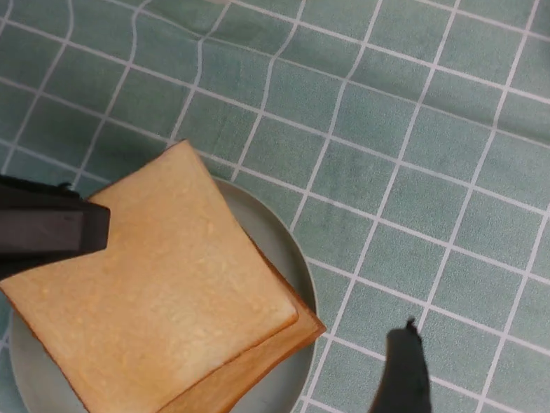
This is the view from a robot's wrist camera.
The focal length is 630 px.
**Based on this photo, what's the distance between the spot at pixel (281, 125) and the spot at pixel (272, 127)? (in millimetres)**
6 millimetres.

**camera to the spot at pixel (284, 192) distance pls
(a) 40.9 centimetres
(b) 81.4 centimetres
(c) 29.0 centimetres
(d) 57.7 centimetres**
a

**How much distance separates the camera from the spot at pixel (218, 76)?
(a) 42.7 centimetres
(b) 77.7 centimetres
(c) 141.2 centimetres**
a

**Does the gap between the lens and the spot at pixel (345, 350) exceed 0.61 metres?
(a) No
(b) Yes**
a

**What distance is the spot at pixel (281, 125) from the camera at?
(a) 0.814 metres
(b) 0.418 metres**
b

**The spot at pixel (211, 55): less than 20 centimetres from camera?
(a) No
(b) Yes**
a

